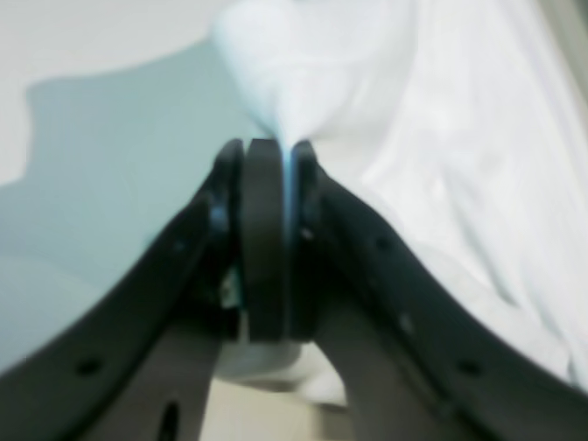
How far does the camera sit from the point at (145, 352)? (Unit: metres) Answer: 0.063 metres.
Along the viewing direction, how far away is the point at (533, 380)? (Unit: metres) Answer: 0.058 metres.
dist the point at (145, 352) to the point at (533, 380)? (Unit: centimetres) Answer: 4.8 centimetres.
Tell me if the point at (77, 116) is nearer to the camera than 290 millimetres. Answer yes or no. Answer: Yes.
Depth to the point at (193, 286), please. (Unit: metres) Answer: 0.079 metres.
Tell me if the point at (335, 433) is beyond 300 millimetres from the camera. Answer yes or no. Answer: No.
